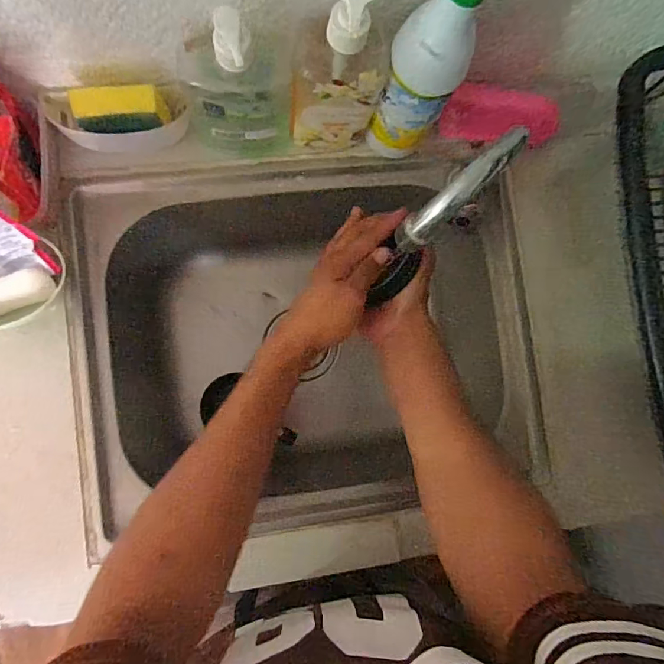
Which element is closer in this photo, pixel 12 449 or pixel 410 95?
pixel 410 95

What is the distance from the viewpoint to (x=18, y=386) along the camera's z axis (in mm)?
446

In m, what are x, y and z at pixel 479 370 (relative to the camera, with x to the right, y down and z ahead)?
(0.180, 0.048, 0.550)

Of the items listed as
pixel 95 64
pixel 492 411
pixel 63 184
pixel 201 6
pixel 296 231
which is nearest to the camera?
pixel 201 6

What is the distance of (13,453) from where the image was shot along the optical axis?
447 mm

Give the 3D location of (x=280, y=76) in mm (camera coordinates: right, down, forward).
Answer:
(-48, -237, 424)

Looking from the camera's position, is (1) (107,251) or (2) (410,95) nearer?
(2) (410,95)

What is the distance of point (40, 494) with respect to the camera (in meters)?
0.459

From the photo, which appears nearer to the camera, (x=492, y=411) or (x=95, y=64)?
(x=95, y=64)

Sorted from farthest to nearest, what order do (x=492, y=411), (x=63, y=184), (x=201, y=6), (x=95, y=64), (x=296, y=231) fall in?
(x=296, y=231) > (x=492, y=411) > (x=63, y=184) > (x=95, y=64) > (x=201, y=6)

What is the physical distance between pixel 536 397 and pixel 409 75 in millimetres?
359

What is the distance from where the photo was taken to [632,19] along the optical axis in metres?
0.454

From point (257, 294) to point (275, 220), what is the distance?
11.4cm

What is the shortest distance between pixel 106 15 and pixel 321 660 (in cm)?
50.1

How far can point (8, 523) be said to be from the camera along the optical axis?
44.7 centimetres

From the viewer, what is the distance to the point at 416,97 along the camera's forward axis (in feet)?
1.286

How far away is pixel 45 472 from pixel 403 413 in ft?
1.218

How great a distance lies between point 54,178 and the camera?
0.457 metres

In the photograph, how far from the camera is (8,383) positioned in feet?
1.459

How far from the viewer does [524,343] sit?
519 mm

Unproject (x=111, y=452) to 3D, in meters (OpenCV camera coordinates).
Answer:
(-0.230, 0.127, 0.464)

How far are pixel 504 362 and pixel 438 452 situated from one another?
0.568ft

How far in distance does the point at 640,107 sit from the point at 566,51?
0.353ft
